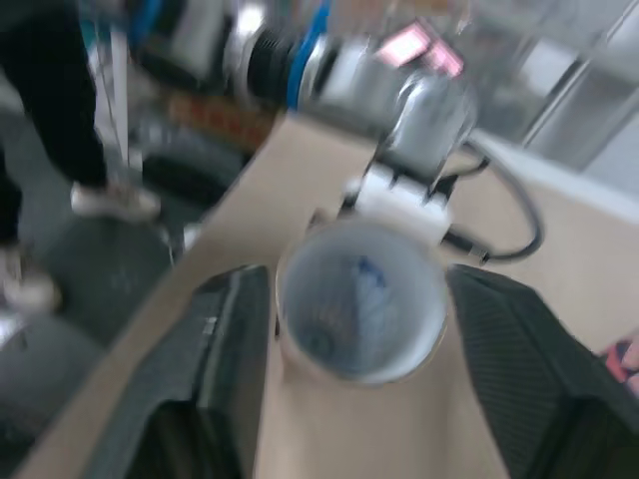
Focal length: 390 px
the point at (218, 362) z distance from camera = 60 mm
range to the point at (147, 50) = 270 mm
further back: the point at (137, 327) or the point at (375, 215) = The point at (137, 327)
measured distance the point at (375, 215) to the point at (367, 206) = 6 mm
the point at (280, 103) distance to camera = 283 mm
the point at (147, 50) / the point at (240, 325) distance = 271 mm
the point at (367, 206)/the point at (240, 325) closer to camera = The point at (240, 325)
